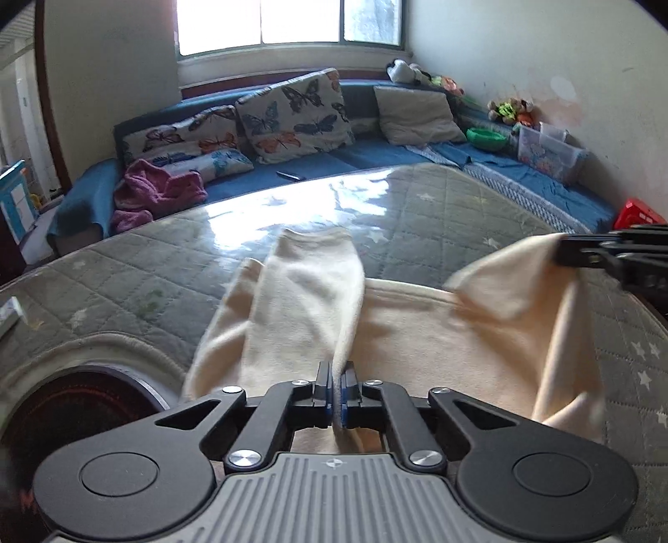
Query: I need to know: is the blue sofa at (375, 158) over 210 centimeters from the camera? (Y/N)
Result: N
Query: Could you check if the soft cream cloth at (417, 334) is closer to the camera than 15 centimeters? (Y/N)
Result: N
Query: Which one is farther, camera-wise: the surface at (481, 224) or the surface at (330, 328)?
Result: the surface at (481, 224)
